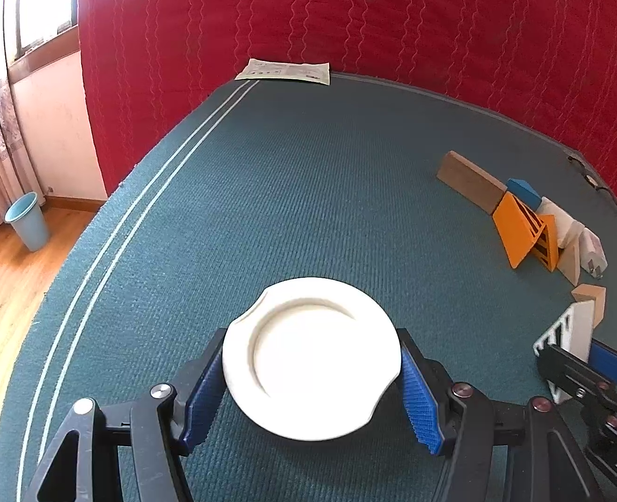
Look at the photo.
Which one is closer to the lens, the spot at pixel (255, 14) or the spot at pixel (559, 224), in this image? The spot at pixel (559, 224)
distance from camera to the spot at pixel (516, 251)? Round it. 0.17m
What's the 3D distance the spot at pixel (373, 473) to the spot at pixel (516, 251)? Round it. 0.17m
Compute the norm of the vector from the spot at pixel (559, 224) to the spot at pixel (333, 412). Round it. 0.25m
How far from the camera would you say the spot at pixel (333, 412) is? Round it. 0.09m
